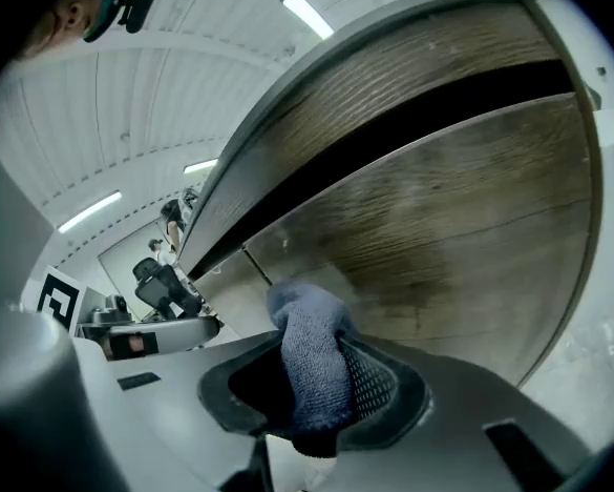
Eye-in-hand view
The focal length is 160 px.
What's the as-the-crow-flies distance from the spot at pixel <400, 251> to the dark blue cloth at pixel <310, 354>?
~10.1 centimeters

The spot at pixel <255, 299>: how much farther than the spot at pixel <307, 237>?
~12.0 centimeters

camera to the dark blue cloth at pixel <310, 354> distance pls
~7.3 centimeters

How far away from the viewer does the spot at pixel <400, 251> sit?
~11.7 centimeters

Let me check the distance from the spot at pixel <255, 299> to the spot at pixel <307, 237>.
~18.5 centimeters

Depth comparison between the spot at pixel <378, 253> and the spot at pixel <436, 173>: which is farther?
the spot at pixel <378, 253>

